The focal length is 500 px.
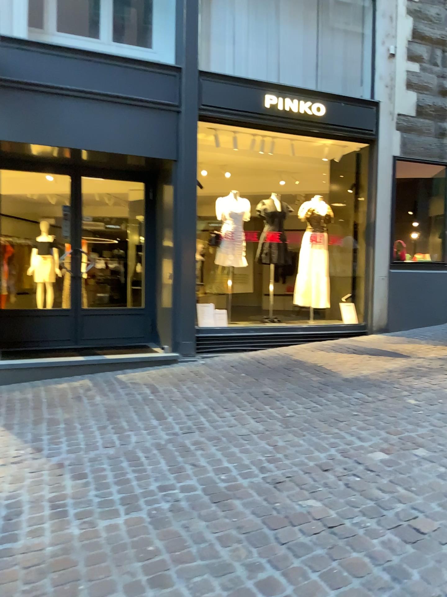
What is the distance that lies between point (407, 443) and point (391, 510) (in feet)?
2.66

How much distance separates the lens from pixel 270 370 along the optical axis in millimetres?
4965

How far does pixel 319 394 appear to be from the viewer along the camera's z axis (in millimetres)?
4047

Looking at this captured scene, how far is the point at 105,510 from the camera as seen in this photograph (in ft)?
7.48

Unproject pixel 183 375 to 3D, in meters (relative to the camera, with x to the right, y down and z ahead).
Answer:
(-0.39, 0.83, 4.95)

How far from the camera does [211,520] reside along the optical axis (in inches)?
84.6

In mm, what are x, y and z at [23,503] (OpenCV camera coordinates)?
(-953, 1011, 2371)

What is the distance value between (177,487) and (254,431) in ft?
2.95

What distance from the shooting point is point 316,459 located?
9.04 ft

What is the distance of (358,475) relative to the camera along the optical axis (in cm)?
251

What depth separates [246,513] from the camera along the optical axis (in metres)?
2.19

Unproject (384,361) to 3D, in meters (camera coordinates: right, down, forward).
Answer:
(1.61, 0.69, 4.95)

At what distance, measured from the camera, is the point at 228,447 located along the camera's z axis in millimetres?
2992

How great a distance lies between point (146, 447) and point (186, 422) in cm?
52

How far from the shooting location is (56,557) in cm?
194

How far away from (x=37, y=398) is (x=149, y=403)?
3.32ft
